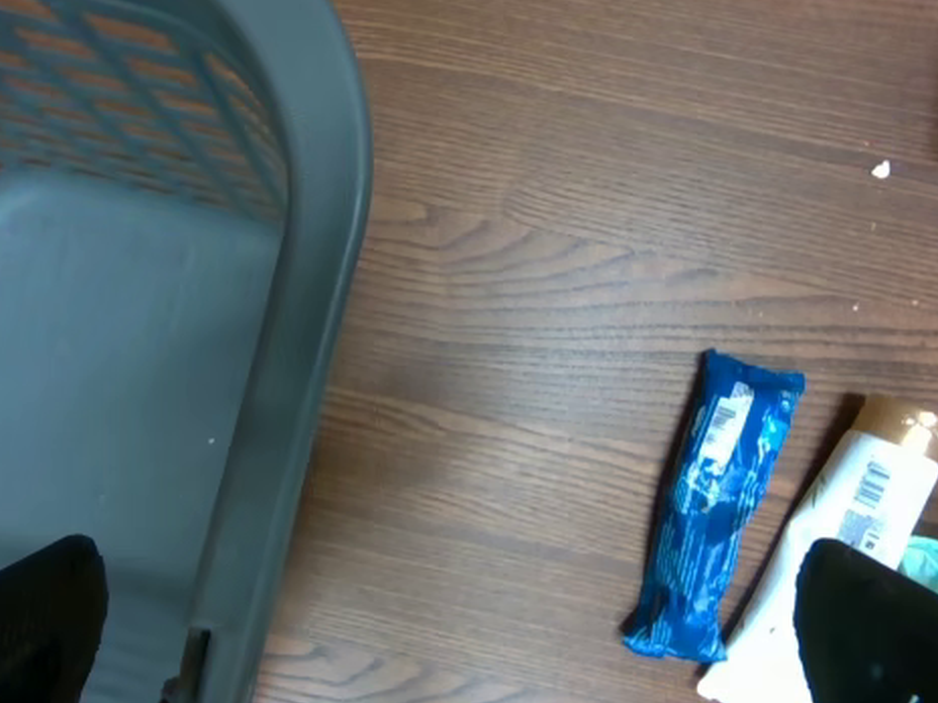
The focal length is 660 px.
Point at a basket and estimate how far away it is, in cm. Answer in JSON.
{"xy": [81, 140], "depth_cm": 32.5}
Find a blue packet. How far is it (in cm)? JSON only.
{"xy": [746, 403], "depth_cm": 38.3}
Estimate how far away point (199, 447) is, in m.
0.411
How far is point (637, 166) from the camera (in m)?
0.414
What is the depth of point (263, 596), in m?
0.132
